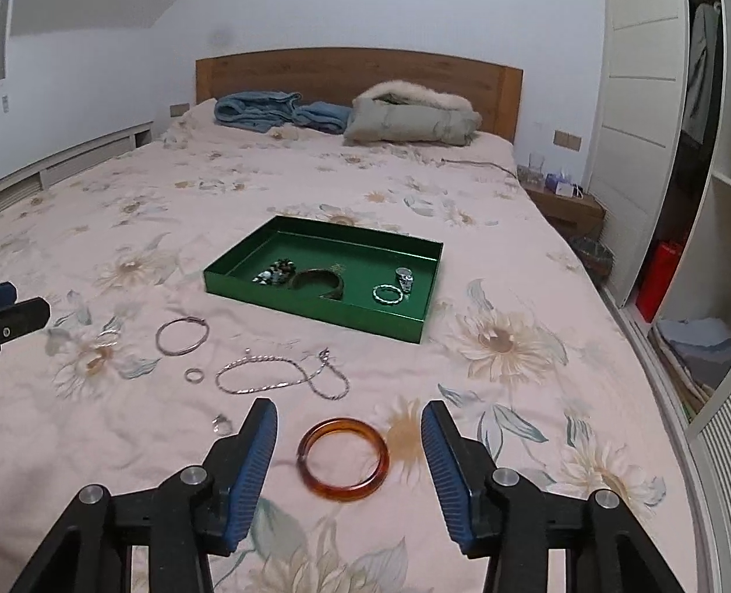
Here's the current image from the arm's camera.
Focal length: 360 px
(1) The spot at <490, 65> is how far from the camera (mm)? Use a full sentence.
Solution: Relative to the camera, the spot at <490, 65> sits at a depth of 1487 millimeters.
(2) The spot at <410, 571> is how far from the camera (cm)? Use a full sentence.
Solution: In this image, the depth of the spot at <410, 571> is roughly 19.6 centimeters.
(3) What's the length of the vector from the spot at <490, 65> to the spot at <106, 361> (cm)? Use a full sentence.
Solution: Between the spot at <490, 65> and the spot at <106, 361>, the distance is 195.5 centimeters.
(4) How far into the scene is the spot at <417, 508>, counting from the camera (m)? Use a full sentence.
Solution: The spot at <417, 508> has a depth from the camera of 0.239 meters.
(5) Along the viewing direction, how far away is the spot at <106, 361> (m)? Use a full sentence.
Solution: The spot at <106, 361> sits 0.332 meters from the camera.
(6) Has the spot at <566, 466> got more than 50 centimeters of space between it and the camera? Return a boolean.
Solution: false
